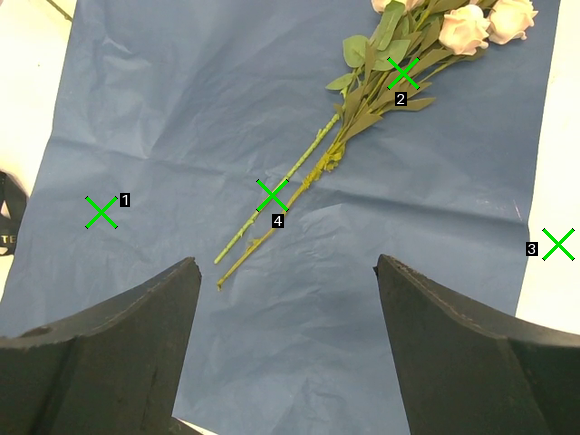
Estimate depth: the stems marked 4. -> 38.4 cm
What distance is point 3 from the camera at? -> 31.1 cm
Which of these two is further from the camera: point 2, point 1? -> Point 1
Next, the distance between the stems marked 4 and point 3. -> 27.3 cm
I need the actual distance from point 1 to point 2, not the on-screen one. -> 37.7 cm
